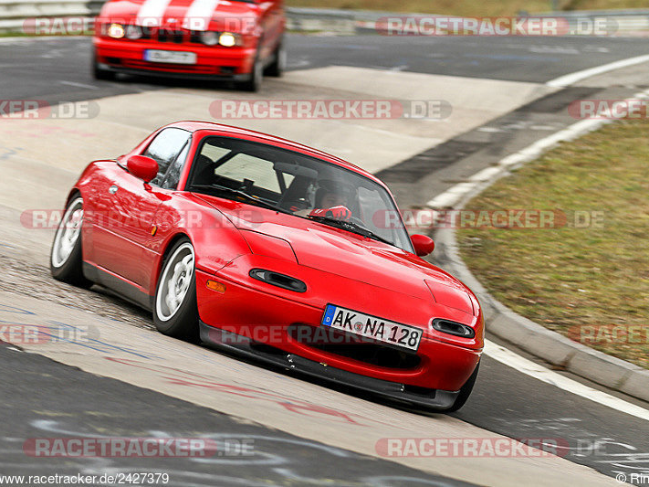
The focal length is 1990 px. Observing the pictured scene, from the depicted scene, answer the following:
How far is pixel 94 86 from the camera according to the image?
31.7m

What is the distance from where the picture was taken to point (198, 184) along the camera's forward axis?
40.5 ft

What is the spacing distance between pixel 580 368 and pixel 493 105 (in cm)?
2193

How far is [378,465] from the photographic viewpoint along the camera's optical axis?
22.8 feet

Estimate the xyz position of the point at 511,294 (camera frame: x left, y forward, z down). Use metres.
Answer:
(-1.54, 16.40, 0.42)

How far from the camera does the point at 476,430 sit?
33.9ft

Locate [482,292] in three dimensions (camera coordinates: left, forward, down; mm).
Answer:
(-1282, 16155, 400)

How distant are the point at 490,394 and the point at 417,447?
165 inches

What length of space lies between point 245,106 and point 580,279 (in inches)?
549

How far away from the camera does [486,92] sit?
37309mm

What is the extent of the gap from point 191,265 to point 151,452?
4.33 m

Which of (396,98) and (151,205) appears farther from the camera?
(396,98)

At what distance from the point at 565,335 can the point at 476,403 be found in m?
3.08

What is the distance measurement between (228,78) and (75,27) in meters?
21.4

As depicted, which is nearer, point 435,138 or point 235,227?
point 235,227

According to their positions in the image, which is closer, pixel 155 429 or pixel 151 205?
pixel 155 429

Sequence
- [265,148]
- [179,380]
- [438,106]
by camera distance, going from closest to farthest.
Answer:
[179,380], [265,148], [438,106]

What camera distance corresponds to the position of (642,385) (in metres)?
13.1

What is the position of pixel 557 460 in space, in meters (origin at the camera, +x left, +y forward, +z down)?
(-1.09, 9.34, 1.02)

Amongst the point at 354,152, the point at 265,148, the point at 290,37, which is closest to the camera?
the point at 265,148

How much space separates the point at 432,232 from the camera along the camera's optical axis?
796 inches

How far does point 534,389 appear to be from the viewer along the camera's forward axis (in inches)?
494

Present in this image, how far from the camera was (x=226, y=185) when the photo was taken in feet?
40.9
